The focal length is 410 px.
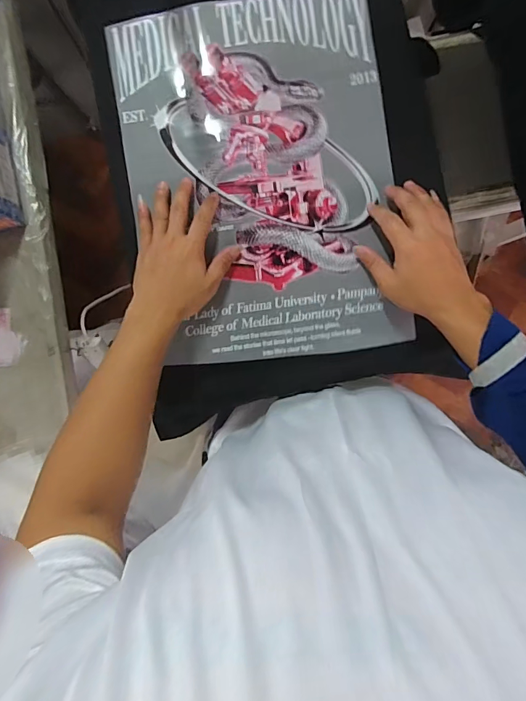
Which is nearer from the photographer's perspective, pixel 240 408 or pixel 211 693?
pixel 211 693

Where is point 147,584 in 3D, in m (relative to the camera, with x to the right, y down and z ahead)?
(-0.063, 0.126, 0.240)

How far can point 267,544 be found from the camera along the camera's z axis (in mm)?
234

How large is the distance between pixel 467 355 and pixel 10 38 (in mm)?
839

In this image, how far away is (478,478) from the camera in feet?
0.897

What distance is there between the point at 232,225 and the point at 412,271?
0.223 metres

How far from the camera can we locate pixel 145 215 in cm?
49.7

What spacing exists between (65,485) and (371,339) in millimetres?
358

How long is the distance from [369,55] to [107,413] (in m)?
0.517

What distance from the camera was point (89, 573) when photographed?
29.1 centimetres

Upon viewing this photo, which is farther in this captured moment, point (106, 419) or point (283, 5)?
point (283, 5)

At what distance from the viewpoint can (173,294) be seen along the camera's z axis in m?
0.448

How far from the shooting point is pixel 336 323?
503 mm

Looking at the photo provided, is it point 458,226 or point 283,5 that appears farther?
point 458,226

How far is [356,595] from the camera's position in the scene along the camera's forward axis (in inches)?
8.12

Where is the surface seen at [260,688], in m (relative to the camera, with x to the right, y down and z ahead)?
(-0.001, 0.132, 0.176)

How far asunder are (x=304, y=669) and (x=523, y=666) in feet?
0.278

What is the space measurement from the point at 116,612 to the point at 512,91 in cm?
72.1

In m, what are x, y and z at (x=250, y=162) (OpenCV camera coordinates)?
(-0.016, -0.237, 0.493)

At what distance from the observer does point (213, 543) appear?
24.5cm

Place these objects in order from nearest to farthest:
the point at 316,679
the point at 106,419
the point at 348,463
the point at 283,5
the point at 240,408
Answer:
the point at 316,679
the point at 348,463
the point at 106,419
the point at 283,5
the point at 240,408

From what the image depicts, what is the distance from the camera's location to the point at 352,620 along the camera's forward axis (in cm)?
19.5

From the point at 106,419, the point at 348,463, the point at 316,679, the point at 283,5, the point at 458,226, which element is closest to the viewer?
the point at 316,679
